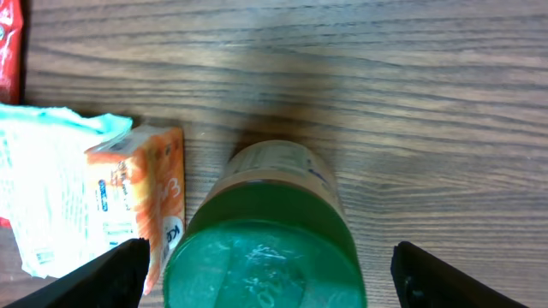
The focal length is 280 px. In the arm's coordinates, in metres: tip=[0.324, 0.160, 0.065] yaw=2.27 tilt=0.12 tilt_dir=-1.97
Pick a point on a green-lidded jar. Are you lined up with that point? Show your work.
Green-lidded jar: at (263, 256)
Where the gripper would land: (271, 254)
Offset right in the image ≈ -0.001 m
Offset up in the image ≈ 0.011 m
Image right, in the arm's axes = (cos(yaw), sin(yaw)) = (cos(2.27), sin(2.27)) = (-0.644, 0.765)
Image up, in the arm's axes = (-sin(yaw), cos(yaw)) = (-0.765, -0.644)
Move = offset right × image right + offset up × image up = -0.001 × (-0.644, 0.765) + 0.011 × (-0.765, -0.644) = (-0.008, -0.008) m
Target = tip + move = (0.324, 0.160) + (-0.008, -0.008) = (0.316, 0.152) m
Distance to move = √((-0.008)² + (-0.008)²) = 0.011 m
Lined up (within 0.02 m)? 0.011 < 0.02, so yes
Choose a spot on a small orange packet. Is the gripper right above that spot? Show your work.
Small orange packet: at (135, 166)
Where the gripper would land: (271, 254)
Offset right in the image ≈ -0.058 m
Offset up in the image ≈ 0.021 m
Image right, in the arm's axes = (cos(yaw), sin(yaw)) = (cos(2.27), sin(2.27)) = (-0.644, 0.765)
Image up, in the arm's axes = (-sin(yaw), cos(yaw)) = (-0.765, -0.644)
Move = offset right × image right + offset up × image up = -0.058 × (-0.644, 0.765) + 0.021 × (-0.765, -0.644) = (0.021, -0.058) m
Target = tip + move = (0.324, 0.160) + (0.021, -0.058) = (0.345, 0.102) m
Distance to move = √(0.021² + (-0.058)²) = 0.062 m
Lined up (within 0.02 m)? 0.062 ≥ 0.02, so no
